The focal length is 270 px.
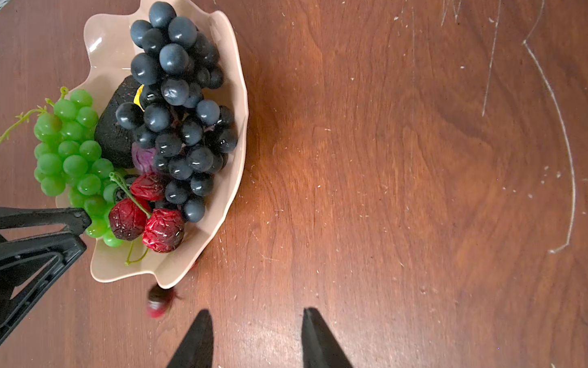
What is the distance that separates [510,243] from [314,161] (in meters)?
0.129

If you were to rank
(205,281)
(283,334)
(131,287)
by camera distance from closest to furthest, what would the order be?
1. (283,334)
2. (205,281)
3. (131,287)

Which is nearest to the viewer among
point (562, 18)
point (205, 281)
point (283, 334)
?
point (562, 18)

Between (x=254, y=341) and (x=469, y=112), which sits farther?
(x=254, y=341)

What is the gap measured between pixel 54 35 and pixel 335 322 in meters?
0.570

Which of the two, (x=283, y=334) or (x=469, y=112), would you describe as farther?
(x=283, y=334)

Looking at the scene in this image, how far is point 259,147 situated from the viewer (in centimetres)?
24.5

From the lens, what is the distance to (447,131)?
0.193 metres

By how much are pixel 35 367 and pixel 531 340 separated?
0.631 meters

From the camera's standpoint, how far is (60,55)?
0.387 meters

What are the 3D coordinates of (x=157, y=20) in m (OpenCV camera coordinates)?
(-0.092, -0.103, 0.167)

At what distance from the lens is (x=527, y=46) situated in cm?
17.8

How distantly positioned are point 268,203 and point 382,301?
0.363 feet

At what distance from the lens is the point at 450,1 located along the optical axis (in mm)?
191

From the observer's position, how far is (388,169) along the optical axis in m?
0.206

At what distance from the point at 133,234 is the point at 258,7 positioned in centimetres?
21.8

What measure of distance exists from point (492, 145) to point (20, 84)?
701 mm

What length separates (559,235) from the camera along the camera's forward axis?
0.573 ft

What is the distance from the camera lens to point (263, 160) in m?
0.244

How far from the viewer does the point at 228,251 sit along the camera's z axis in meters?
0.259

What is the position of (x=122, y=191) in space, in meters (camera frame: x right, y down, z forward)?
(-0.147, 0.006, 0.216)

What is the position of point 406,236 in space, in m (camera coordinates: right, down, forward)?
(0.075, 0.033, 0.202)

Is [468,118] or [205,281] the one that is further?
[205,281]
